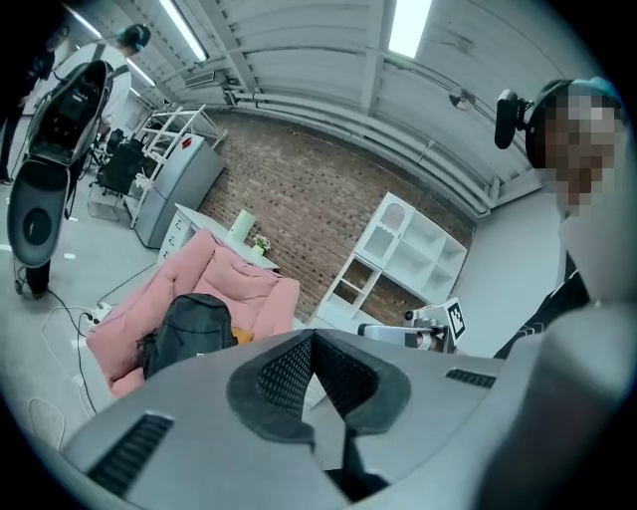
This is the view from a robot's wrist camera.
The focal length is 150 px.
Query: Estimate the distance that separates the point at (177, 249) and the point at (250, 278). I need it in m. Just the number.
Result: 1.12
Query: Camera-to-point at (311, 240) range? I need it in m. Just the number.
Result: 1.60
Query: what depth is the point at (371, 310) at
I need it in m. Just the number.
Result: 1.47
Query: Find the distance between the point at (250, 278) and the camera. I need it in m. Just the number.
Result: 0.73
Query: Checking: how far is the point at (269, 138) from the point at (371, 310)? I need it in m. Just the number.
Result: 2.57
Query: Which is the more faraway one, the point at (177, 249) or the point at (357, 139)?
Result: point at (357, 139)
